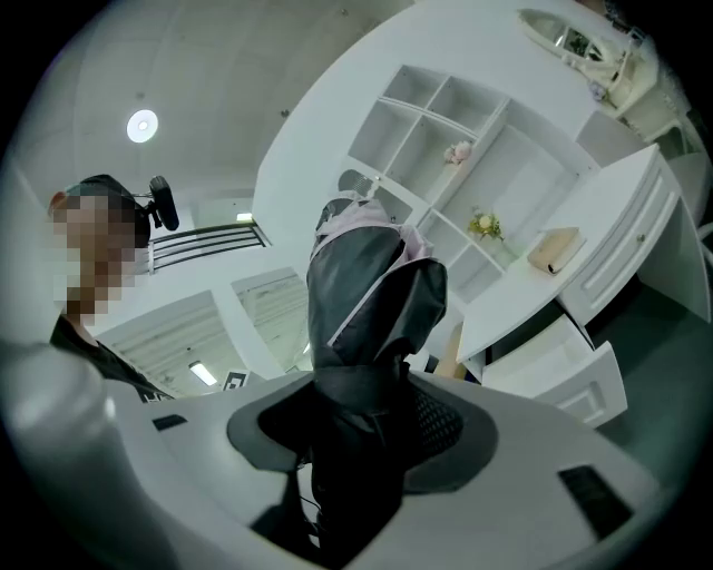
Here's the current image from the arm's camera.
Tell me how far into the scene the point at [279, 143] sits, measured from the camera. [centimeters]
roughly 178.9 centimeters

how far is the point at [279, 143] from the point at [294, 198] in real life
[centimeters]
roughly 98.0 centimeters

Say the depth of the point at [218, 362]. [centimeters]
roughly 228.1 centimeters

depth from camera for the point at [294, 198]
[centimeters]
roughly 182.9 centimeters

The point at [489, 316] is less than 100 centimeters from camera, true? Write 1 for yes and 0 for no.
1

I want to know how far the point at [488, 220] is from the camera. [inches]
roughly 27.2 inches

